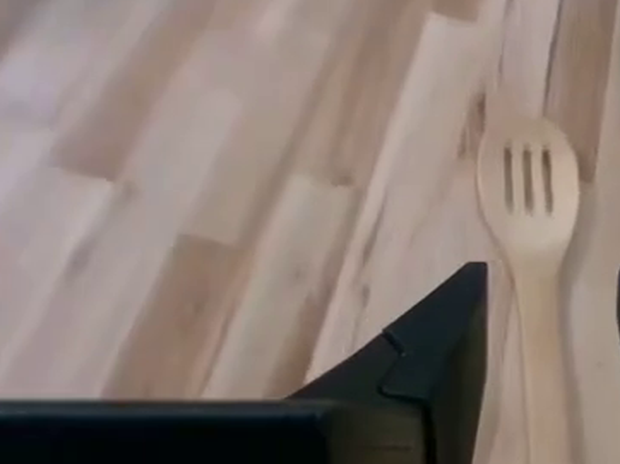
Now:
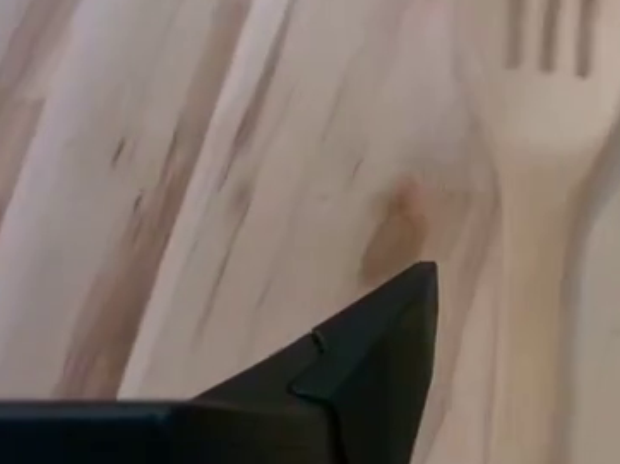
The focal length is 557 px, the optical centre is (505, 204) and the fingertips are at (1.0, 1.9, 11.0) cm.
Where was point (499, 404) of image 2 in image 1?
[531, 415]
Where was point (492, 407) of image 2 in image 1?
[527, 418]
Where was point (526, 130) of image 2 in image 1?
[523, 242]
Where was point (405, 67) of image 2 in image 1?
[451, 216]
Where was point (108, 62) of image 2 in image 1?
[293, 228]
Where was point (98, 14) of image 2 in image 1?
[289, 205]
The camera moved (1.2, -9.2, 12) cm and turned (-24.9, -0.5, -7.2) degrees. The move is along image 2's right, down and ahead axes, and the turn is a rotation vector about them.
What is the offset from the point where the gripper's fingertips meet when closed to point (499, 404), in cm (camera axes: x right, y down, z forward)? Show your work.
In image 1: (531, 415)
Lens distortion: small
Corrected for the turn = (531, 415) rotated by (24.9, 0.5, 7.2) degrees = (524, 166)
Disparity in y = 166 − 404 = -238 px
Pixels from centre = 166 − 204 = -38 px
Depth = (focal length × move down − pixels from centre × move ahead) / disparity = (557 × (-9.2) − (-38) × 12) / (-238) = (-5124.4 − (-456)) / (-238) = -4668.4 / (-238) = 19.6 cm
Right of the camera = (x − centre x) × depth / focal length = (499 − 505) × 19.6 / 557 = -0.2 cm
Down from the camera = (y − centre y) × depth / focal length = (404 − 204) × 19.6 / 557 = 7.0 cm
Offset = (right, down, depth) − fingertips = (-0.2, 7.0, 19.6) − (1.0, 1.9, 11.0) = (-1.2, 5.1, 8.6) cm
Is that point where the fingertips would close? no
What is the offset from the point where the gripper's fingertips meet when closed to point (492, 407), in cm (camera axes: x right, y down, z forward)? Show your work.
In image 1: (527, 418)
Lens distortion: small
Corrected for the turn = (527, 418) rotated by (24.9, 0.5, 7.2) degrees = (520, 168)
Disparity in y = 168 − 407 = -239 px
Pixels from centre = 168 − 204 = -36 px
Depth = (focal length × move down − pixels from centre × move ahead) / disparity = (557 × (-9.2) − (-36) × 12) / (-239) = (-5124.4 − (-432)) / (-239) = -4692.4 / (-239) = 19.6 cm
Right of the camera = (x − centre x) × depth / focal length = (492 − 505) × 19.6 / 557 = -0.5 cm
Down from the camera = (y − centre y) × depth / focal length = (407 − 204) × 19.6 / 557 = 7.1 cm
Offset = (right, down, depth) − fingertips = (-0.5, 7.1, 19.6) − (1.0, 1.9, 11.0) = (-1.5, 5.2, 8.6) cm
Is that point where the fingertips would close? no
